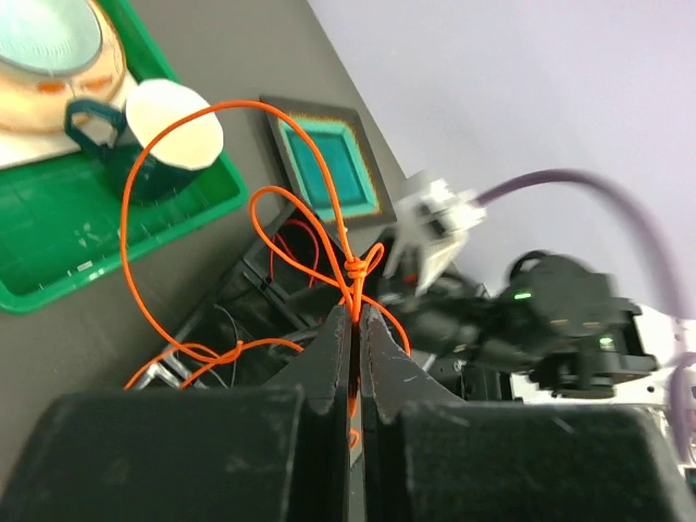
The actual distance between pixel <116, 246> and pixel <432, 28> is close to sixty-one centimetres.
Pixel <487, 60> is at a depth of sixty-nine centimetres.
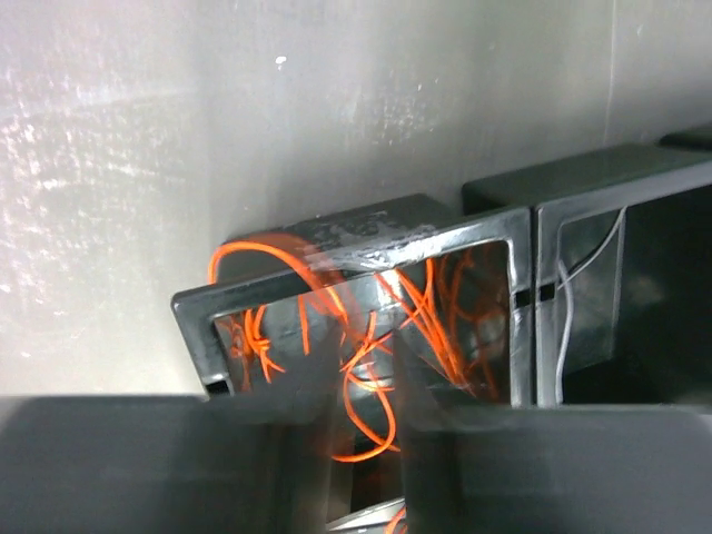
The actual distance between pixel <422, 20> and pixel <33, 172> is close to seventeen centimetres.
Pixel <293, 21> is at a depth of eighteen centimetres.
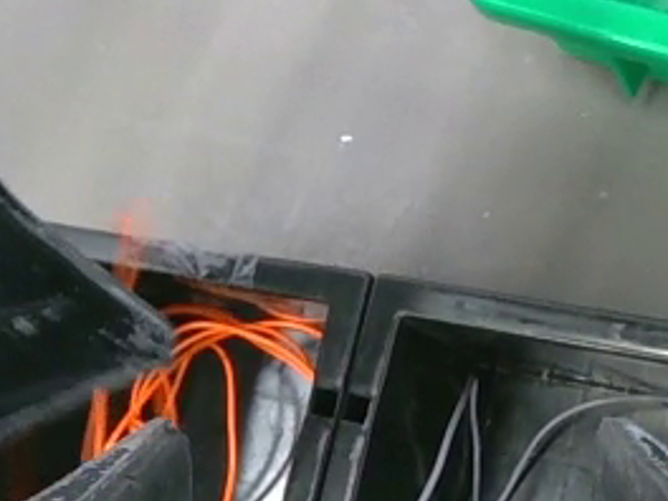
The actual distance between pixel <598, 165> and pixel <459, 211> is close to five centimetres.
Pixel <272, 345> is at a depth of thirty-two centimetres.
